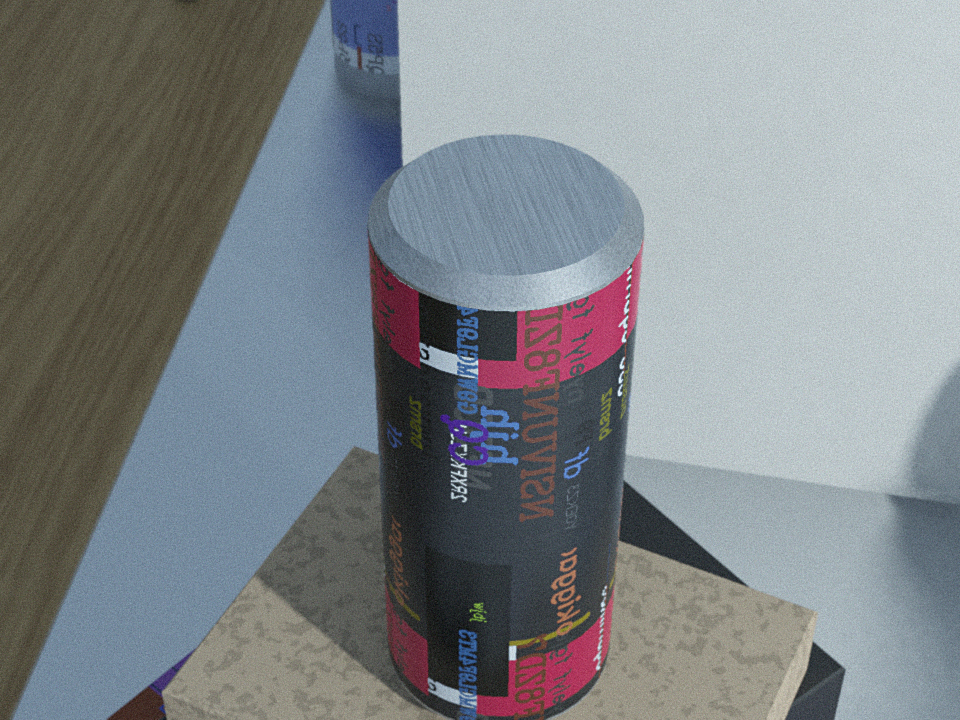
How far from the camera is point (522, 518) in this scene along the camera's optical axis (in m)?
0.349

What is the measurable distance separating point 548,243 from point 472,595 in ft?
0.283

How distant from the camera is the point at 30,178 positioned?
2.266m

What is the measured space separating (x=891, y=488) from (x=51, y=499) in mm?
1308

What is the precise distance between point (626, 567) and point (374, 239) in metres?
0.147

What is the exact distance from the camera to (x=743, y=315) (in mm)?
644

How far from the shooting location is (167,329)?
80.38 inches

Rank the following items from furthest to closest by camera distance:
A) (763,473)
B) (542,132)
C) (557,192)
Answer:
(763,473) > (542,132) > (557,192)

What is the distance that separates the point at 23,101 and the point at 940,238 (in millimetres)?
1991

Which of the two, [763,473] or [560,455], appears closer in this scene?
[560,455]

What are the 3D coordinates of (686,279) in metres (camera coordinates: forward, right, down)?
(0.638, 0.076, -0.030)

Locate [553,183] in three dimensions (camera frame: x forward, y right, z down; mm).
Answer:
(333, 14, -34)

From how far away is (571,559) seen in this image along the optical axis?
14.31 inches

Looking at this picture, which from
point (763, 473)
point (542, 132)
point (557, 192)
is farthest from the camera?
point (763, 473)

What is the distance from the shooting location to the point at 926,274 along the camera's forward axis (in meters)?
0.614

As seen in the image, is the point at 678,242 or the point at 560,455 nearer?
the point at 560,455

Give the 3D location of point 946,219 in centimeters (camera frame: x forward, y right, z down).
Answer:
(59.8, 16.1, -4.8)

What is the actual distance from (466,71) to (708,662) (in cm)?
25.8

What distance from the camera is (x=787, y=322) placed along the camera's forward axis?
2.105 ft

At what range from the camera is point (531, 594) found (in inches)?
14.39

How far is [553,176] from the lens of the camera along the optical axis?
335 millimetres

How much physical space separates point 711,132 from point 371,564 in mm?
229

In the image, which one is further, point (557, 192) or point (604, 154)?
point (604, 154)
